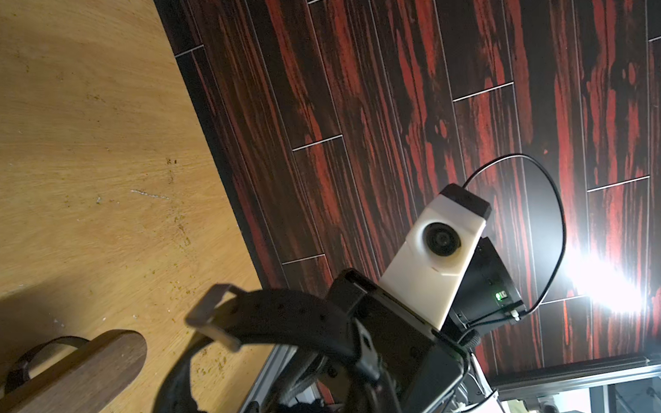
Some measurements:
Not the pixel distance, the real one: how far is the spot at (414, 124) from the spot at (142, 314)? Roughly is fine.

53 cm

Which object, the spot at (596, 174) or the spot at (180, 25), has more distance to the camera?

The spot at (180, 25)

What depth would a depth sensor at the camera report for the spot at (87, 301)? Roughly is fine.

34 cm

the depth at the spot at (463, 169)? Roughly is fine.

57 cm

